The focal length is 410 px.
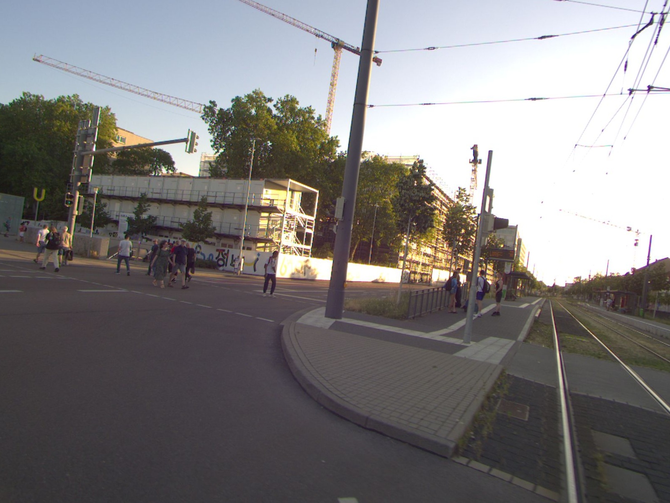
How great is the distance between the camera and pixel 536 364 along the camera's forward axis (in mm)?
8450

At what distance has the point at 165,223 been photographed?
152 ft

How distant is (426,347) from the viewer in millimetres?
8663

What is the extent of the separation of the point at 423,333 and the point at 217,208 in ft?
113

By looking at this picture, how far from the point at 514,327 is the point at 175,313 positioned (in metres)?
11.1

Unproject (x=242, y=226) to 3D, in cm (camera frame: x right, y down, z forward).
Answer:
(-856, -225, 3879)

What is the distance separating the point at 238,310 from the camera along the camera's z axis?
11392mm

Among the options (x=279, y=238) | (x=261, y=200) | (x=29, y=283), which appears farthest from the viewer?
(x=279, y=238)

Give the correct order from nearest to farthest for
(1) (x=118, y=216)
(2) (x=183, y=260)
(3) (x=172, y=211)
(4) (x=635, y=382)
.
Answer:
(4) (x=635, y=382) → (2) (x=183, y=260) → (3) (x=172, y=211) → (1) (x=118, y=216)

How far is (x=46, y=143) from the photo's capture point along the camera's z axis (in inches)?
3007

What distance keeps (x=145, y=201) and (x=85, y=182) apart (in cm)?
2440

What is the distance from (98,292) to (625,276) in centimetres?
7102

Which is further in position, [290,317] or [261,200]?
[261,200]

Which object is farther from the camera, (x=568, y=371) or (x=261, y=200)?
(x=261, y=200)

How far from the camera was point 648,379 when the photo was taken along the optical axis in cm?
851

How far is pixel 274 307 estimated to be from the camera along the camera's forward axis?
13421 mm

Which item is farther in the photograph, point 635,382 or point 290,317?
point 290,317

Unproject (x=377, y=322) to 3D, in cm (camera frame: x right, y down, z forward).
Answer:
(127, 203, 1221)

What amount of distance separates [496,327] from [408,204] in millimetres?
5148

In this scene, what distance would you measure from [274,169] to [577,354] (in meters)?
42.1

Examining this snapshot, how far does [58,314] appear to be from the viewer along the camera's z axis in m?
7.65

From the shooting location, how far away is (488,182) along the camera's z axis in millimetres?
9962

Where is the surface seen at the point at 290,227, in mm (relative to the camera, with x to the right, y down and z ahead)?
(-4601, -2357, 43347)
